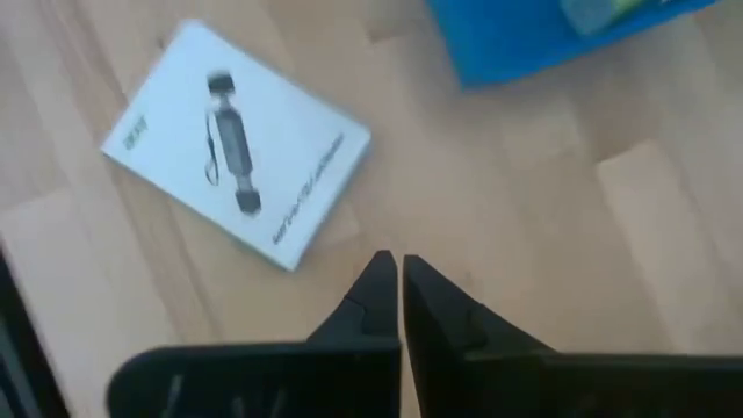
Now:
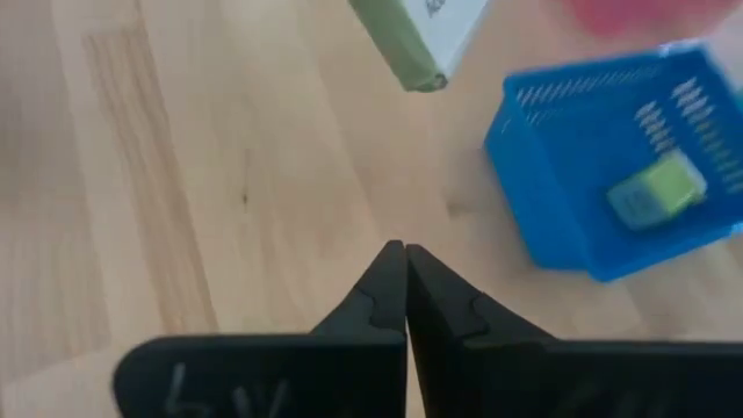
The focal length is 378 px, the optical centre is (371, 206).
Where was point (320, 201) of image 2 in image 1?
[236, 43]
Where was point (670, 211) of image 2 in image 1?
[620, 6]
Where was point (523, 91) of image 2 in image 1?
out of view
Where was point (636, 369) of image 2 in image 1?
on the gripper
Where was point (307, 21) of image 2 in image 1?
out of view
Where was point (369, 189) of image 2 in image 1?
[284, 25]
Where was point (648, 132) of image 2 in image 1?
out of view
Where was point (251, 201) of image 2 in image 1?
[170, 51]
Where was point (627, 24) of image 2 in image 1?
out of view
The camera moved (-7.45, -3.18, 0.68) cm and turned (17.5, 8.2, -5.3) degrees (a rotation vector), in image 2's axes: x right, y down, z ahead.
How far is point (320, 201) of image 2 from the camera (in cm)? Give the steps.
In image 1: (236, 43)
Lens distortion: small
With the camera's turn undone = (236, 43) rotated by (-17.5, -8.2, 5.3) degrees = (196, 148)
Disparity in x = 196 − 320 = -124 px
Pixels from centre = 196 − 371 = -175 px
Depth = (focal length × move right − pixels from centre × move ahead) / disparity = (378 × (-7.45) − (-175) × 0.68) / (-124) = (-2816.1 − (-119)) / (-124) = -2697.1 / (-124) = 21.8 cm
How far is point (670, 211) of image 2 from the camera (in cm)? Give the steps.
In image 1: (620, 6)
Lens distortion: small
With the camera's turn undone = (620, 6) rotated by (-17.5, -8.2, 5.3) degrees = (540, 163)
Disparity in x = 540 − 670 = -130 px
Pixels from centre = 540 − 371 = 169 px
Depth = (focal length × move right − pixels from centre × move ahead) / disparity = (378 × (-7.45) − 169 × 0.68) / (-130) = (-2816.1 − 114.92) / (-130) = -2931.02 / (-130) = 22.5 cm
